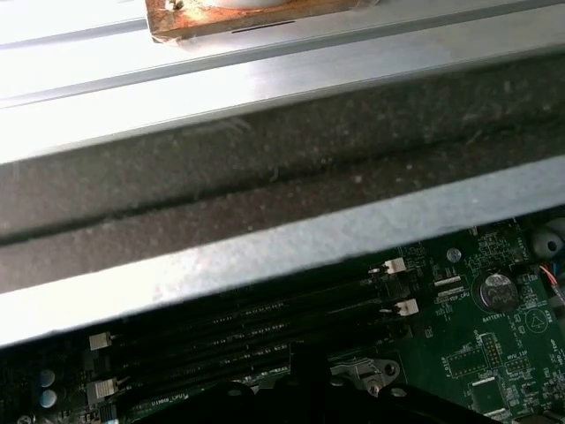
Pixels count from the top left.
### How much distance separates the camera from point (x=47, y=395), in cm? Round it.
16

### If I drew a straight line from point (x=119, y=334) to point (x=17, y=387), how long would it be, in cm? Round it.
5

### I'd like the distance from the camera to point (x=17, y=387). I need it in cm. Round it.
17

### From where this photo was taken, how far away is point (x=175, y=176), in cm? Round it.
4

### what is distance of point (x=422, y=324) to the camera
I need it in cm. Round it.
18

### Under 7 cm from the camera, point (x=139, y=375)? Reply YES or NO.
NO.

